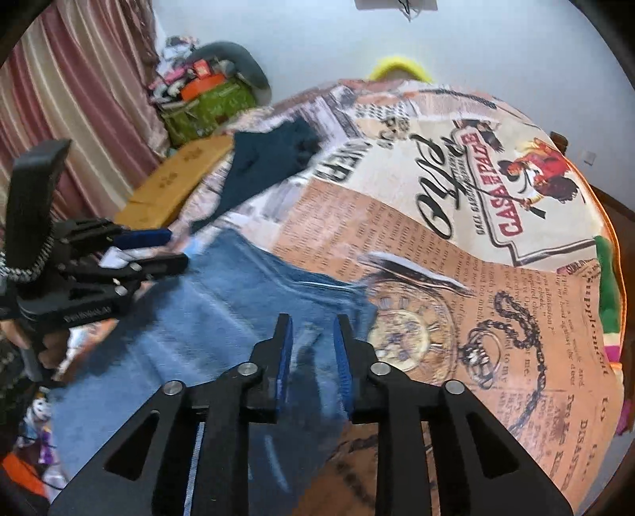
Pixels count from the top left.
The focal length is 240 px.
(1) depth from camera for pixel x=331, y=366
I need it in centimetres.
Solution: It's roughly 14.6cm from the lens.
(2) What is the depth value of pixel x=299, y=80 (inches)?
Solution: It's about 48.7in away.
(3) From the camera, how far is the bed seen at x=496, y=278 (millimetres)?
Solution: It's roughly 223mm from the lens.
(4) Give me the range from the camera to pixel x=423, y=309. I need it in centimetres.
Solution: It's 21.2cm away.
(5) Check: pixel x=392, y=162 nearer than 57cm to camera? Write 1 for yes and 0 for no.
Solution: 1
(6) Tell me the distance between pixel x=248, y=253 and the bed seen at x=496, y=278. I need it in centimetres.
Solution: Straight line: 26.8cm.
